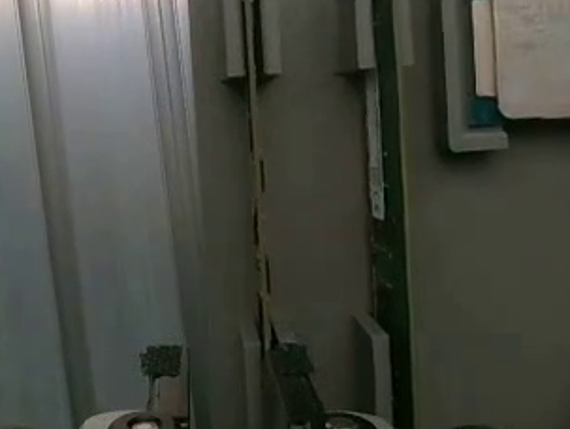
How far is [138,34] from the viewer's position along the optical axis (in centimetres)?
22.6

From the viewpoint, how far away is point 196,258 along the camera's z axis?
23.7 cm

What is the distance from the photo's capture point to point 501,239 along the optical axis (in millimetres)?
241

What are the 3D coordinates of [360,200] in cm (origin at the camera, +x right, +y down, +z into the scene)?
(2.3, -0.5, 23.3)

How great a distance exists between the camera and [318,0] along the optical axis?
0.223 metres

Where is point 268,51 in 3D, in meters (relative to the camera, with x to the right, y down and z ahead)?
(-0.005, -0.045, 0.203)

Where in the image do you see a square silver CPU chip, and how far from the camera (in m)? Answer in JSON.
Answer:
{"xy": [557, 40], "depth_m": 0.222}

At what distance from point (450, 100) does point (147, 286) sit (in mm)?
109

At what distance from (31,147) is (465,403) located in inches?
6.22

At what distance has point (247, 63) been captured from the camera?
201mm

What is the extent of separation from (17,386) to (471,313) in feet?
0.475

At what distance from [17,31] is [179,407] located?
0.494 feet

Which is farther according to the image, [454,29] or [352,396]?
[352,396]

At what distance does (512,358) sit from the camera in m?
0.248

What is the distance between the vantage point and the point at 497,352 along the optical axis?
247 mm

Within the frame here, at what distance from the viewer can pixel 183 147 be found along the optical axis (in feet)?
0.762

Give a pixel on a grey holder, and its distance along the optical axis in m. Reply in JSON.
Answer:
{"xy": [529, 234], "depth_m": 0.242}
